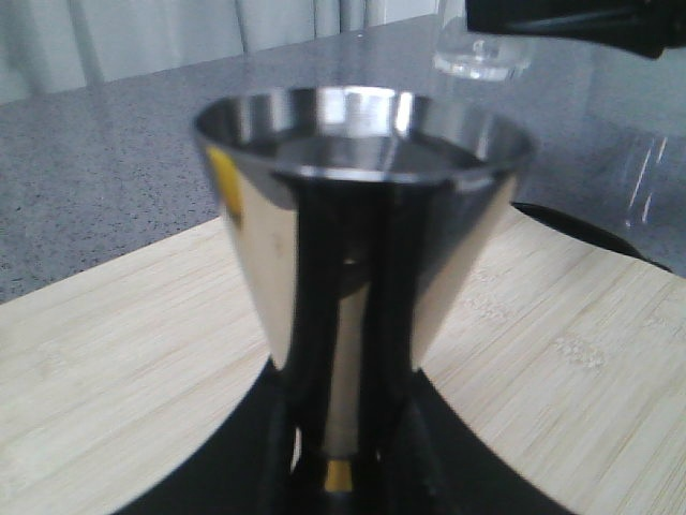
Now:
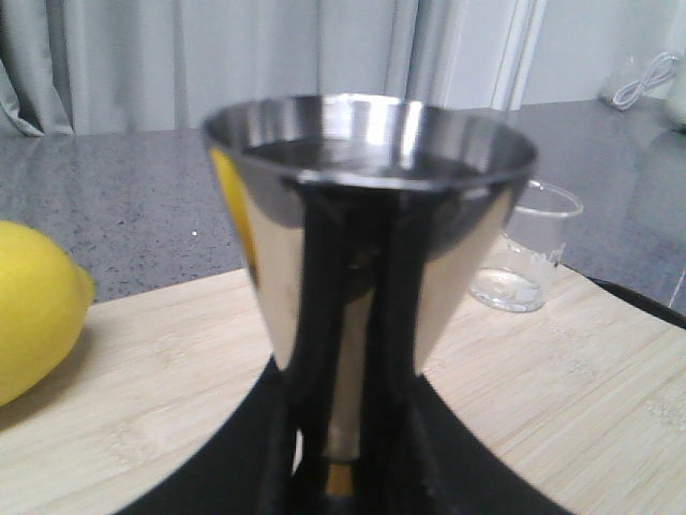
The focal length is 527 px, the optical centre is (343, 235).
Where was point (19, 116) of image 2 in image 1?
out of view
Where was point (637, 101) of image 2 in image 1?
out of view
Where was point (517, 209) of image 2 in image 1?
hidden
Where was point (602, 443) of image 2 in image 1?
[505, 395]
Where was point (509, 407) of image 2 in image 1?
hidden
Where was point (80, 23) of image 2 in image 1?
out of view
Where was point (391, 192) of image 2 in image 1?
moved
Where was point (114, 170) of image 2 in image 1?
[13, 145]
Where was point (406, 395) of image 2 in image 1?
on the gripper
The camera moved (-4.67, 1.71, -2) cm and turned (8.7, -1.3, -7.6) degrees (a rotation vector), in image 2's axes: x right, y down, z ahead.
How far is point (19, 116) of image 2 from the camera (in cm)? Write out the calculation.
Same point in image 1: out of view, so can't triangulate
Depth by eye ≈ 49.1 cm
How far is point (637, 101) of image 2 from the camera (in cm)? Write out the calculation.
Same point in image 1: out of view, so can't triangulate
Depth by eye ≈ 106.1 cm
